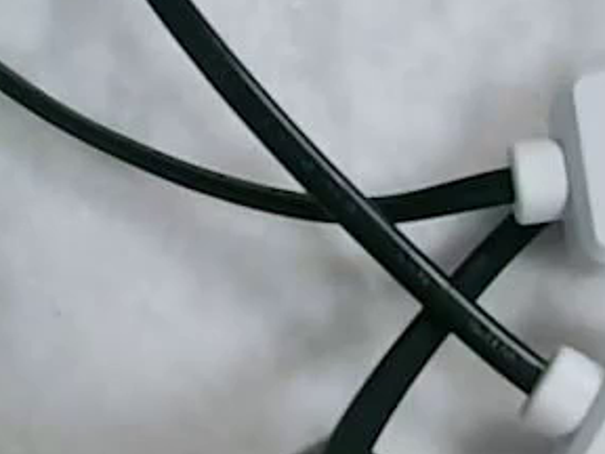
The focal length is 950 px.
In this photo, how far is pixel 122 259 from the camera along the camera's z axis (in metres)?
0.155

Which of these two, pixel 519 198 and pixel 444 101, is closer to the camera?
pixel 519 198

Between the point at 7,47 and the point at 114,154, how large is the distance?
3.0 centimetres

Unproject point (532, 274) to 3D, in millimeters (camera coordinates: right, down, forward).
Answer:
(35, 7, 142)

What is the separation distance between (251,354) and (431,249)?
0.106 ft

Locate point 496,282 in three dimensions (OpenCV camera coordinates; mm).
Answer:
(30, 8, 143)

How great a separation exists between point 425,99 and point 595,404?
58 millimetres

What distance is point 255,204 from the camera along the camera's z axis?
0.486 feet

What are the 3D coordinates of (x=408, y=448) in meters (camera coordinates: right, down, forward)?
(0.016, 0.033, 0.139)

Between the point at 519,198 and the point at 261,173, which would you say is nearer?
the point at 519,198

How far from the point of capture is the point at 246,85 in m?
0.131

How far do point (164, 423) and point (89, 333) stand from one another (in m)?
0.019

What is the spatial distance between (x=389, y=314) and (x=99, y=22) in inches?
2.76

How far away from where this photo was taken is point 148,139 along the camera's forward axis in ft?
0.523

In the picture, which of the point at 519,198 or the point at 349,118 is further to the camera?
the point at 349,118

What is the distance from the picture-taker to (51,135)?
0.534ft

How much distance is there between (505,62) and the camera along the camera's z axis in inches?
5.97

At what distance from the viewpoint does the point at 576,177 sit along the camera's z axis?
127 mm

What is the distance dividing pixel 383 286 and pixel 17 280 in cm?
5.9

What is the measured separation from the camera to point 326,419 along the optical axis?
142 mm

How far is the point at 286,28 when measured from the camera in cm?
16.0
